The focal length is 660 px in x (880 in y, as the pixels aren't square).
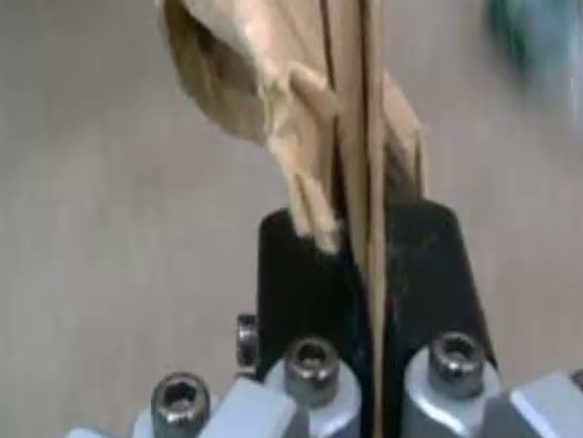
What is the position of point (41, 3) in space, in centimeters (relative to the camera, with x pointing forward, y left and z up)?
(52.9, 20.5, 13.3)

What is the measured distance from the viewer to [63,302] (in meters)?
0.409

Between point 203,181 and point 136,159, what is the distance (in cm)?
5.1

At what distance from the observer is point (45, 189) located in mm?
447

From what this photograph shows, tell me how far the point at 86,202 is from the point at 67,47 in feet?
0.387

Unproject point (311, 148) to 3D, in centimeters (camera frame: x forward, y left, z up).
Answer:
(10.8, -0.3, 0.9)

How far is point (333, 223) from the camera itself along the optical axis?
11.1 centimetres

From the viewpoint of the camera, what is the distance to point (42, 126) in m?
0.473

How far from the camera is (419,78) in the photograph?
19.95 inches

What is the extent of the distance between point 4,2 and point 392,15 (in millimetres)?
318

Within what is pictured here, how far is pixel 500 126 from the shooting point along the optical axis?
489mm

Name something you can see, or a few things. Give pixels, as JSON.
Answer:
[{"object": "bottle", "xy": [562, 37]}]

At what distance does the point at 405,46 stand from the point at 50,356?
1.033 ft

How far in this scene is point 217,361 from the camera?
39.4cm

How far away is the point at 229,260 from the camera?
0.427 meters
